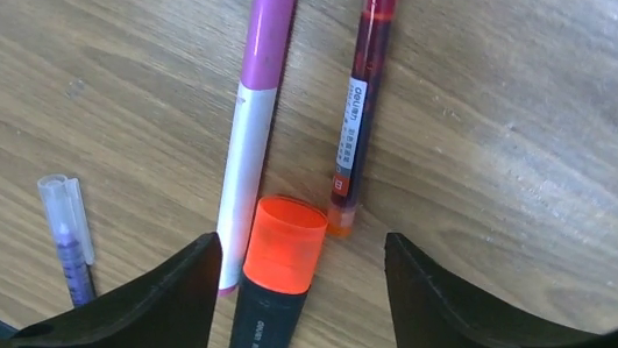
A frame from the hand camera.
the pink marker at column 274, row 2 sideways correction = 0.7 centimetres left
gripper approach offset of the pink marker = 4.5 centimetres
